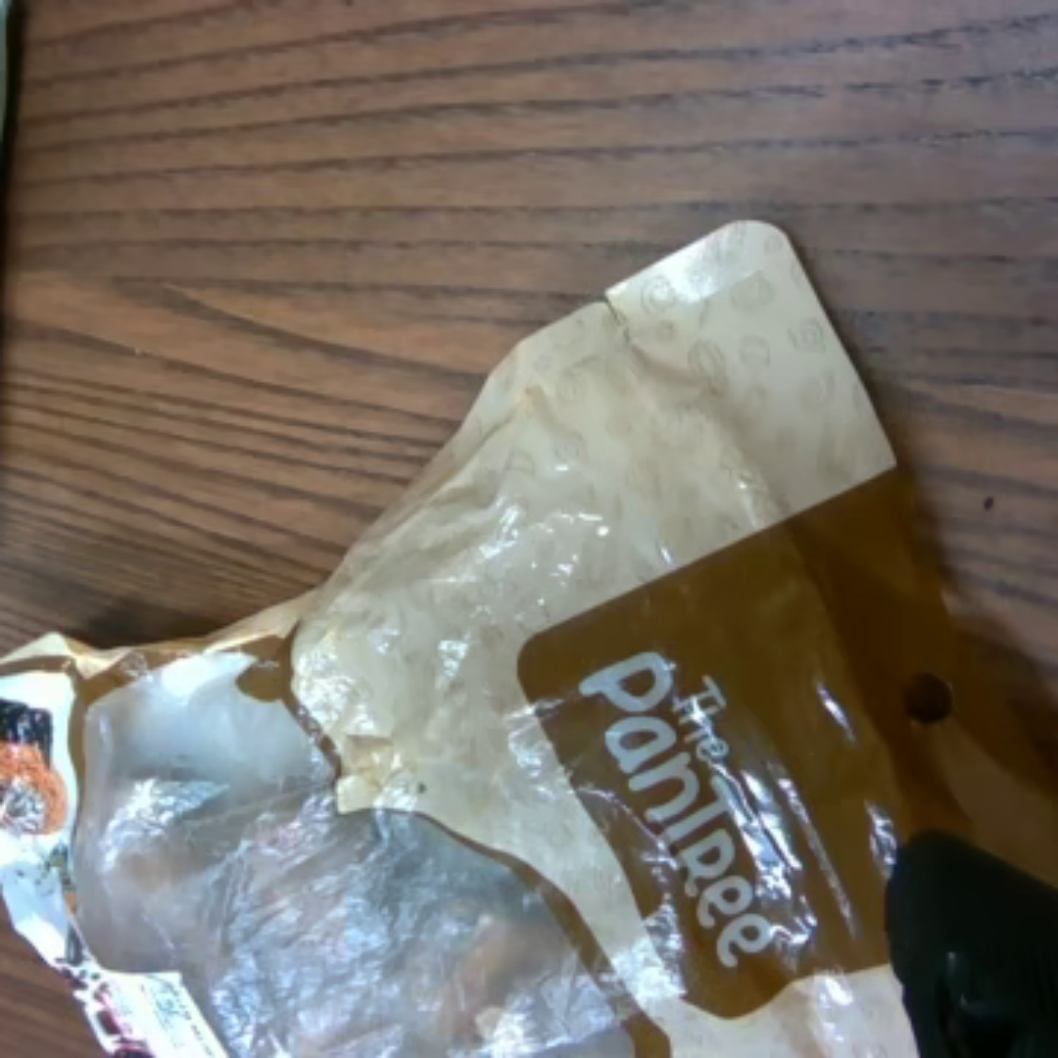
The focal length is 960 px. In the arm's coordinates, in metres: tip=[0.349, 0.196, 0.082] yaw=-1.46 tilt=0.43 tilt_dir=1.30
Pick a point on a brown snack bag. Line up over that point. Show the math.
Brown snack bag: at (495, 818)
Spot straight below the gripper: (581, 660)
Offset right in the picture ~ -0.013 m
Offset up in the picture ~ -0.031 m
Picture right, in the arm's axes = (cos(yaw), sin(yaw)) = (cos(-1.46), sin(-1.46)) = (0.111, -0.994)
Picture up, in the arm's axes = (-sin(yaw), cos(yaw)) = (0.994, 0.111)
Move = offset right * picture right + offset up * picture up = -0.013 * (0.111, -0.994) + (-0.031) * (0.994, 0.111) = (-0.032, 0.009) m
New position = tip + move = (0.349, 0.196) + (-0.032, 0.009) = (0.317, 0.205) m
Length of the move = sqrt((-0.032)**2 + 0.009**2) = 0.033 m
Lined up already (within 0.02 m)? 0.033 >= 0.02, so no
